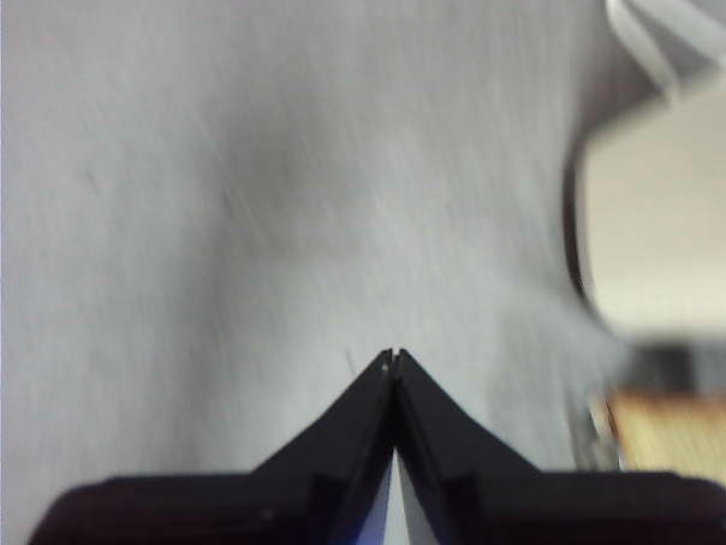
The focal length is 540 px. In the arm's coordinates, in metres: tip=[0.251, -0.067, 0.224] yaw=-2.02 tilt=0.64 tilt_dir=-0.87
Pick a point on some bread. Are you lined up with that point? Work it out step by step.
Bread: at (697, 450)
Spot straight below the gripper: (289, 383)
Offset right in the image ~ 0.238 m
Offset up in the image ~ -0.040 m
Image right, in the arm's axes = (cos(yaw), sin(yaw)) = (cos(-2.02), sin(-2.02)) = (-0.434, -0.901)
Image up, in the arm's axes = (-sin(yaw), cos(yaw)) = (0.901, -0.434)
Move = offset right * image right + offset up * image up = 0.238 * (-0.434, -0.901) + (-0.040) * (0.901, -0.434) = (-0.139, -0.197) m
Target = tip + move = (0.251, -0.067) + (-0.139, -0.197) = (0.112, -0.264) m
Distance to move = sqrt((-0.139)**2 + (-0.197)**2) = 0.241 m
Lined up (within 0.02 m)? 0.241 >= 0.02, so no
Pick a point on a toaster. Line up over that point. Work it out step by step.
Toaster: at (673, 220)
Spot straight below the gripper: (289, 383)
Offset right in the image ~ 0.192 m
Offset up in the image ~ 0.086 m
Image right, in the arm's axes = (cos(yaw), sin(yaw)) = (cos(-2.02), sin(-2.02)) = (-0.434, -0.901)
Image up, in the arm's axes = (-sin(yaw), cos(yaw)) = (0.901, -0.434)
Move = offset right * image right + offset up * image up = 0.192 * (-0.434, -0.901) + 0.086 * (0.901, -0.434) = (-0.006, -0.210) m
Target = tip + move = (0.251, -0.067) + (-0.006, -0.210) = (0.245, -0.277) m
Distance to move = sqrt((-0.006)**2 + (-0.210)**2) = 0.210 m
Lined up to begin with (within 0.02 m)? 0.210 >= 0.02, so no
